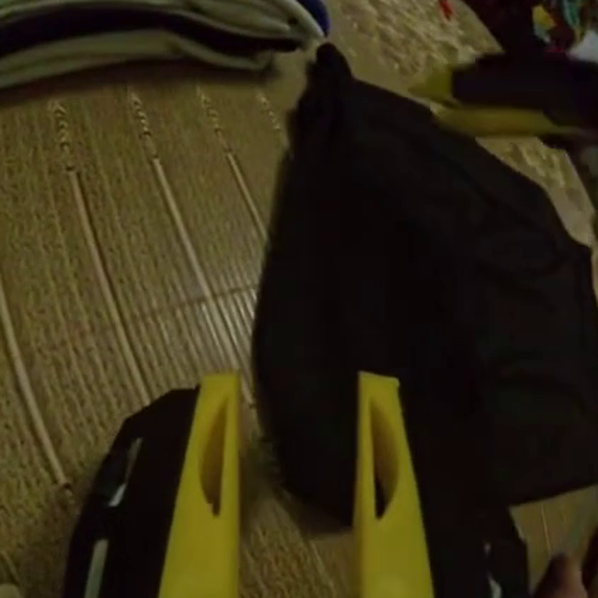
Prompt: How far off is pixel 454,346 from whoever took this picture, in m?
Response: The camera is 0.36 m from pixel 454,346.

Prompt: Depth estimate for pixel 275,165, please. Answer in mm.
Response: About 335 mm from the camera.

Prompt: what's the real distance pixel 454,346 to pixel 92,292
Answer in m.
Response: roughly 0.30 m

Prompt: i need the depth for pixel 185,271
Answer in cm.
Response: 25 cm.

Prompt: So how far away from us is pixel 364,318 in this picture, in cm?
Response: Estimated at 31 cm.

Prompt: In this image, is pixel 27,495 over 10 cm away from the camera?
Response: Yes.

